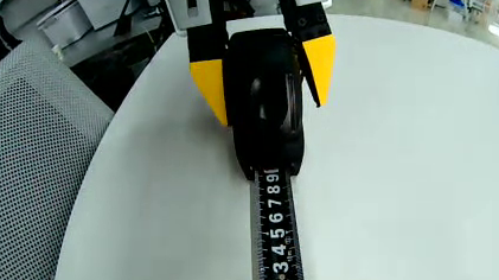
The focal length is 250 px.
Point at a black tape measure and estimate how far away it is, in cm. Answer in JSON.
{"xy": [279, 258], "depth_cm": 12.9}
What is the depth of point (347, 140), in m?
0.191
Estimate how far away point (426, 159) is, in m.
0.178
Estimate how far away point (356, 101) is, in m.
0.219
